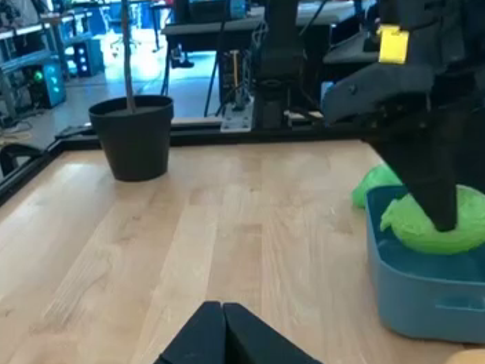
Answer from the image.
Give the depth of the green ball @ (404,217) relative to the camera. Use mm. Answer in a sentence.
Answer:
I'd estimate 310 mm.
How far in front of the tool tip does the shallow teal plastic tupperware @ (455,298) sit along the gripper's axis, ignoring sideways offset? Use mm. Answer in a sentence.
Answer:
The shallow teal plastic tupperware @ (455,298) is 164 mm ahead.
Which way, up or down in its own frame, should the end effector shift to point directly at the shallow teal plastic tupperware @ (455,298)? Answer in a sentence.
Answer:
In the tool frame, the vertical direction toward the shallow teal plastic tupperware @ (455,298) is down.
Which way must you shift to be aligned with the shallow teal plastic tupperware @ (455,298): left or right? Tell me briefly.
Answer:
From what I can see, right.
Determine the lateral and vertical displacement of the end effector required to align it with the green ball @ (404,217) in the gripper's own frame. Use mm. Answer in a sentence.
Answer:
The alignment correction needed for the green ball @ (404,217) in gripper coordinates is 142 mm to the right and 30 mm down.
